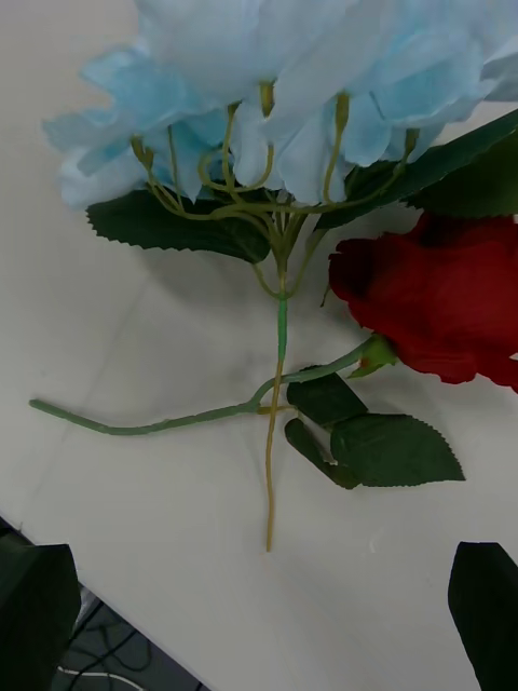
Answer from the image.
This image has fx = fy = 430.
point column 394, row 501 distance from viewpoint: 239mm
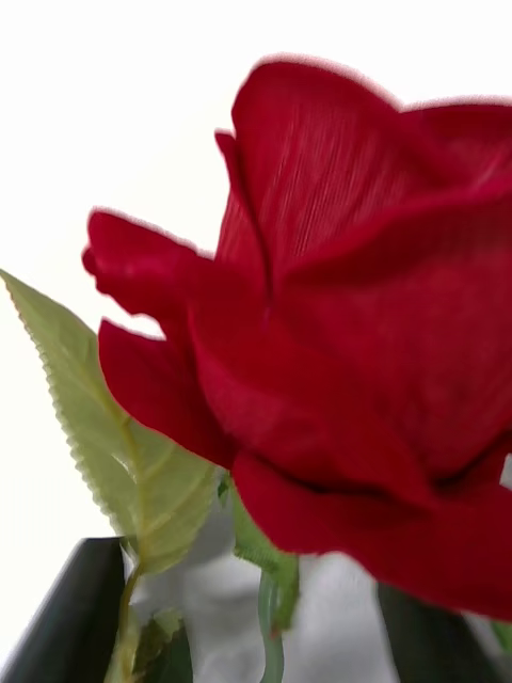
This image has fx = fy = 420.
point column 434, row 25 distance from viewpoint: 114mm
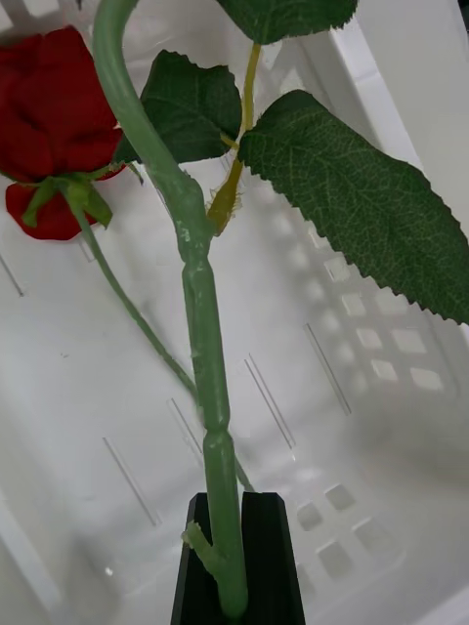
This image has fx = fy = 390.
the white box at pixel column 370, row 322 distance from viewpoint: 248mm
